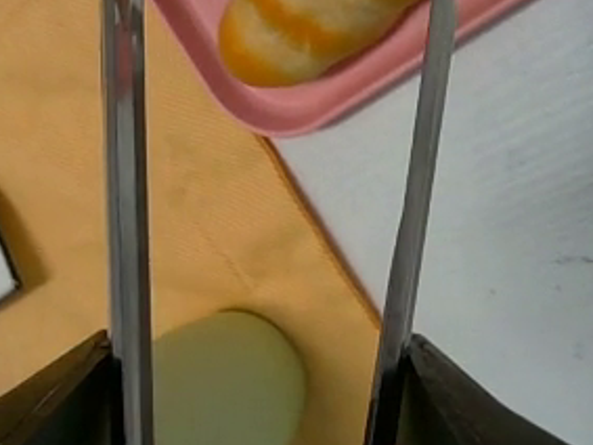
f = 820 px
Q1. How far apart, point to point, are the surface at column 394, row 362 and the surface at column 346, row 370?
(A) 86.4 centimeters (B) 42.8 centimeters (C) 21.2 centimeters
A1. C

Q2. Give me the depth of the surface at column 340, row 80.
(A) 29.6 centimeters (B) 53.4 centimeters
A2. A

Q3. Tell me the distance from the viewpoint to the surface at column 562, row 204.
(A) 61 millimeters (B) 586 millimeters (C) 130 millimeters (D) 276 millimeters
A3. D

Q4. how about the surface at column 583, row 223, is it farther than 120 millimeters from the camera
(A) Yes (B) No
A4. A

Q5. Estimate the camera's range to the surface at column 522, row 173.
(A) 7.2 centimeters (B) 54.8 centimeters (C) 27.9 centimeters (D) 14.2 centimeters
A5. C

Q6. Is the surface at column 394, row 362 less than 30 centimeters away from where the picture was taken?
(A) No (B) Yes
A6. B

